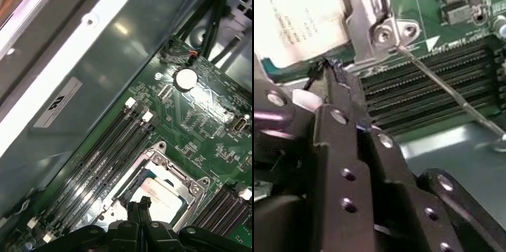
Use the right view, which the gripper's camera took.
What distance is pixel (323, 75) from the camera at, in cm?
15.6 cm

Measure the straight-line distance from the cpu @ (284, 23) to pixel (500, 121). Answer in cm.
12.5 cm

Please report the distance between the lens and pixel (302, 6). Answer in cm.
17.8 cm

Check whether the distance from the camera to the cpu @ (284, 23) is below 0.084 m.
no

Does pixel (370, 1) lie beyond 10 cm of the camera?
yes

